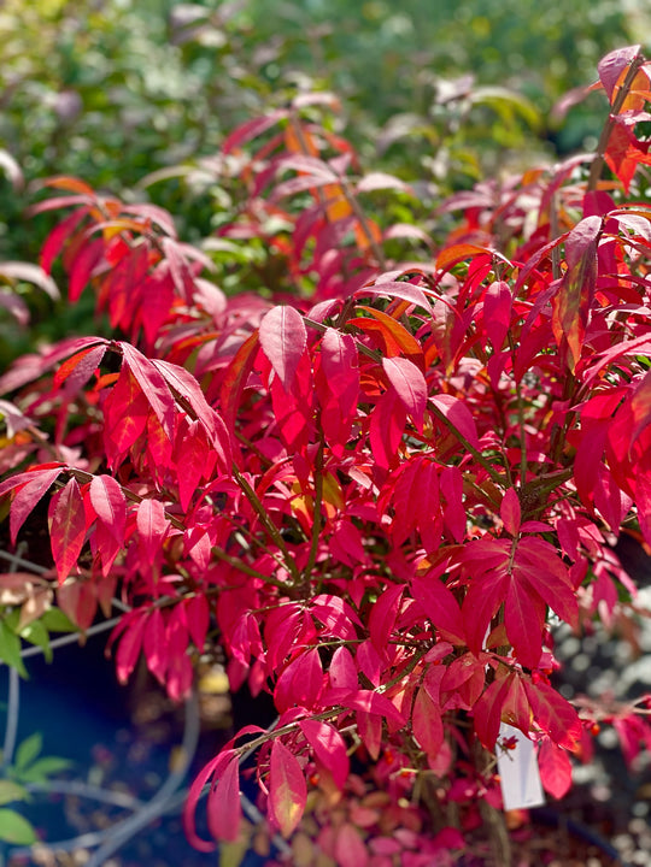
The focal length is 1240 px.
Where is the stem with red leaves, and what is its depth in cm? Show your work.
Location: (611, 123)
Edges: (588, 192), (639, 53)
Apparent size = √((639 - 588)² + (192 - 53)²) = 148 px
Physical size ≈ 7.8 cm
Distance from the camera = focal length × physical size / apparent size = 1240 × 7.8 / 148 = 65.4 cm
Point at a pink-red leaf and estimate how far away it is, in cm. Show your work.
Location: (286, 789)
Edges: (277, 738), (289, 835)
Apparent size = √((289 - 277)² + (835 - 738)²) = 98 px
Physical size ≈ 4.3 cm
Distance from the camera = focal length × physical size / apparent size = 1240 × 4.3 / 98 = 54.4 cm
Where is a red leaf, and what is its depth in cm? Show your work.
Location: (576, 287)
Edges: (570, 367), (587, 217)
Apparent size = √((587 - 570)² + (367 - 217)²) = 151 px
Physical size ≈ 6.7 cm
Distance from the camera = focal length × physical size / apparent size = 1240 × 6.7 / 151 = 55.0 cm
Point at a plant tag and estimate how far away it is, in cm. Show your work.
Location: (518, 771)
Edges: (511, 726), (525, 808)
Apparent size = √((525 - 511)² + (808 - 726)²) = 83 px
Physical size ≈ 4.5 cm
Distance from the camera = focal length × physical size / apparent size = 1240 × 4.5 / 83 = 67.2 cm
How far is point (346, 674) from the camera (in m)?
0.586
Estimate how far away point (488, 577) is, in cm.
56.1
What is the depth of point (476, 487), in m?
0.612
